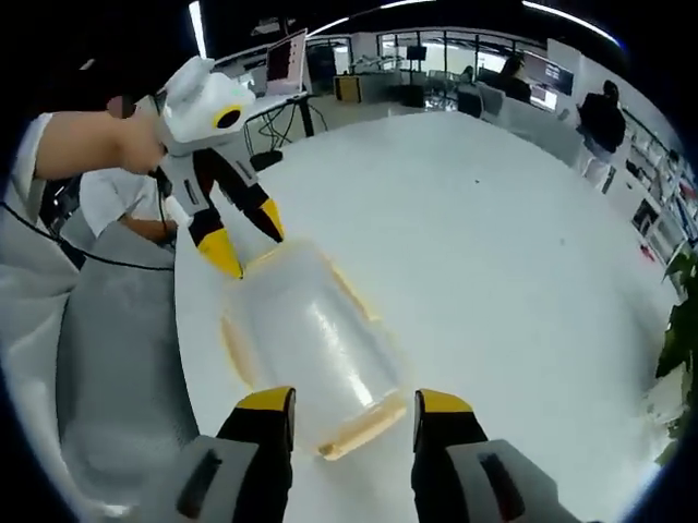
Nearer to camera: point (392, 166), or point (279, 287)?
That's point (279, 287).

how far away is point (179, 340) from the camera in this shot
Close to 25.0 centimeters.

Which is the more distant of point (433, 240) and point (412, 389)?
That's point (433, 240).

What is the distance between point (433, 240) and point (392, 166), measured point to point?
I get 23.2 centimeters.

Is point (336, 142) nearer the camera than point (500, 222), or is it the reverse?
Point (500, 222) is nearer.

Give an estimate of the distance between point (412, 389) and point (279, 287).
Roughly 19.7 centimeters.

